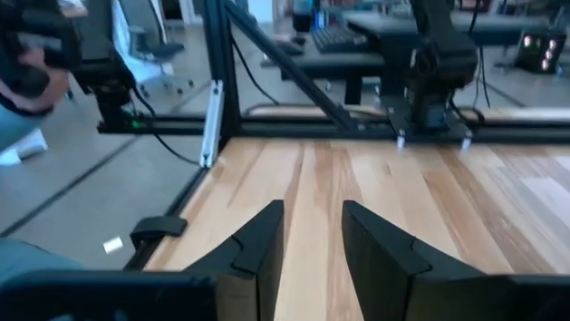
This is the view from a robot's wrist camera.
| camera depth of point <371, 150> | 0.49m. |
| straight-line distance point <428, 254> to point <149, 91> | 4.03m. |
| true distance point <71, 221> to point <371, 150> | 1.74m. |
